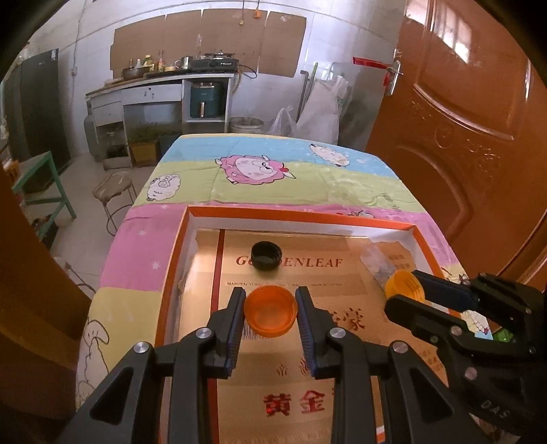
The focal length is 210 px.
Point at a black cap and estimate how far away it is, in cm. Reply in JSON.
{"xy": [266, 255], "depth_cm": 20.7}
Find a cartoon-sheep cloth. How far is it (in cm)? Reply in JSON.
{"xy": [274, 171], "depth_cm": 34.5}
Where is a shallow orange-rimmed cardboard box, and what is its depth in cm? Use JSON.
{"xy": [294, 215], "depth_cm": 22.6}
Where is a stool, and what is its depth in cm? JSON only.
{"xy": [115, 185], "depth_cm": 84.5}
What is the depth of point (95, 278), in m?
0.79
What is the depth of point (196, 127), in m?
1.36
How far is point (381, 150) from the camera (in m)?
0.80
